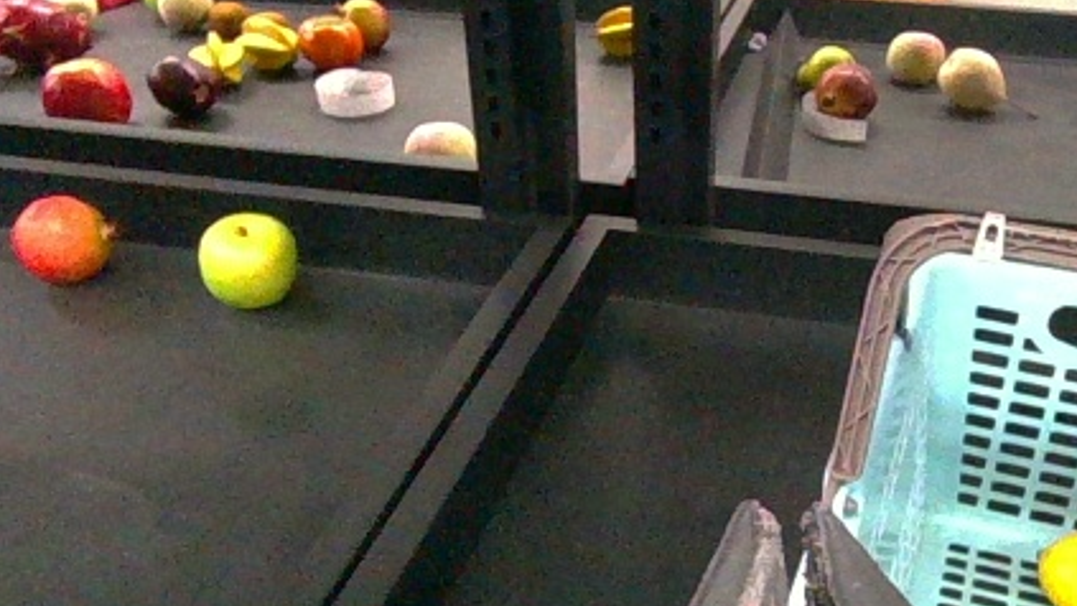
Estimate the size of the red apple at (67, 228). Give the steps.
Actual size ≈ 8.0 cm
Edges: (43, 278), (82, 200)
Apparent size = √((82 - 43)² + (278 - 200)²) = 87 px
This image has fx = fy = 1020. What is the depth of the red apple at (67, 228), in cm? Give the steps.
Depth = focal length × actual size / apparent size = 1020 × 8.0 / 87 = 93.8 cm
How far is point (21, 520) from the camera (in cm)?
69.2
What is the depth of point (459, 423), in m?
0.69
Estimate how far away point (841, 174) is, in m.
1.19
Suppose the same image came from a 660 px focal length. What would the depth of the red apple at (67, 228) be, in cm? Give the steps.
Depth = focal length × actual size / apparent size = 660 × 8.0 / 87 = 60.7 cm
